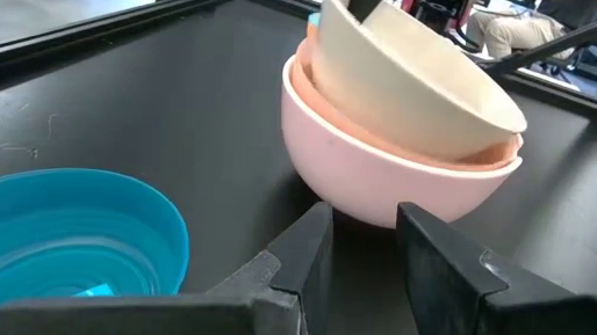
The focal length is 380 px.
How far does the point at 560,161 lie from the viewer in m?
0.47

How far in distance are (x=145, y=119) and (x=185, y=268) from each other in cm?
20.5

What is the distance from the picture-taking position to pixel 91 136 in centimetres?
31.8

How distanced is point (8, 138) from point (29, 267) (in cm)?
13.5

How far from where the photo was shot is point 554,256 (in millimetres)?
316

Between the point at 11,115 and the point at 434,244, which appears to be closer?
the point at 434,244

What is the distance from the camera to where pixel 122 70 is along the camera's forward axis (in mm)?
414

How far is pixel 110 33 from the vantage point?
463mm

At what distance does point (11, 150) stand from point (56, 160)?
32 millimetres

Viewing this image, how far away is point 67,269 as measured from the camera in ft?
0.71

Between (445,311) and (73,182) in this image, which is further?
(73,182)

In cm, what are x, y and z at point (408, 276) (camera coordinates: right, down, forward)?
(2.8, 2.7, 9.3)

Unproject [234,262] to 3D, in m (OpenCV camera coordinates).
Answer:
(-0.041, 0.061, 0.248)

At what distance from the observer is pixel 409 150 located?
0.686 ft

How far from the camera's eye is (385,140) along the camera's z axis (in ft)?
0.69

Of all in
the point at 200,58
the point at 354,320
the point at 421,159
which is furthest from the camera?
the point at 200,58

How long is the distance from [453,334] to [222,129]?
321 millimetres
